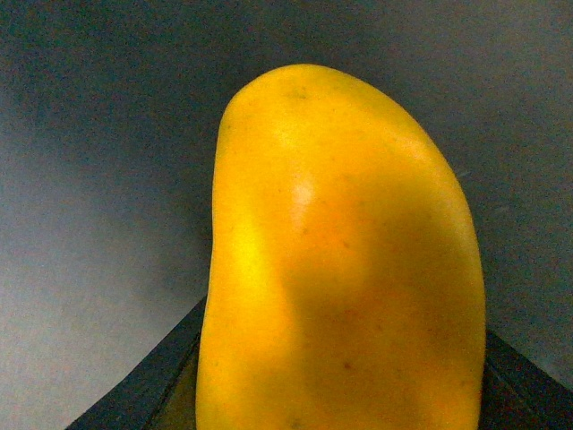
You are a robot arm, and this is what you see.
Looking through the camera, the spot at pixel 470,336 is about 3 inches away.
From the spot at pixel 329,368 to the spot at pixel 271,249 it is 1 inch.
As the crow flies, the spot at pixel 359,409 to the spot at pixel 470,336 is 1 inch.
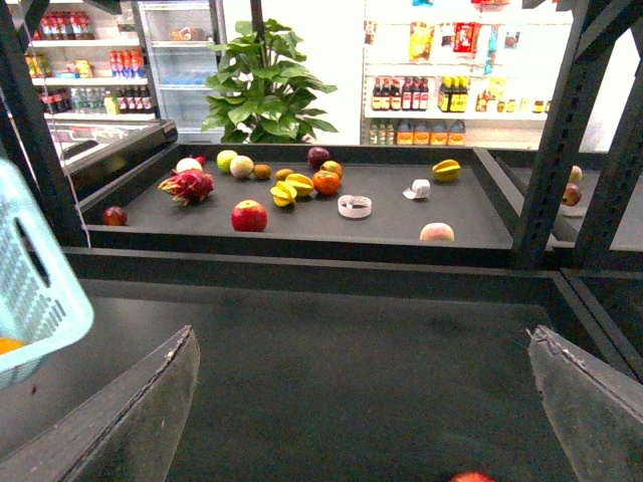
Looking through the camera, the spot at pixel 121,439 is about 3 inches away.
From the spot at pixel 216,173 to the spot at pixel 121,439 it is 59 inches.
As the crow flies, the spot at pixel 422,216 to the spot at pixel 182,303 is 27 inches.
